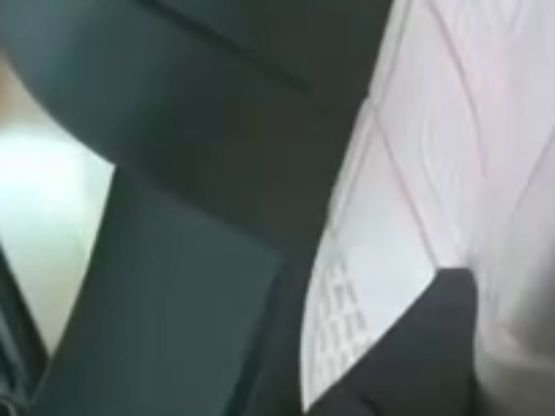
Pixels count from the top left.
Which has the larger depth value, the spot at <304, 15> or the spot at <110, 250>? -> the spot at <110, 250>
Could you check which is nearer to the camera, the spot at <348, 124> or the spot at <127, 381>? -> the spot at <348, 124>
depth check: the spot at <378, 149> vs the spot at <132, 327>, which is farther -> the spot at <132, 327>
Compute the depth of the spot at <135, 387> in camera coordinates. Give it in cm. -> approximately 21.8 cm
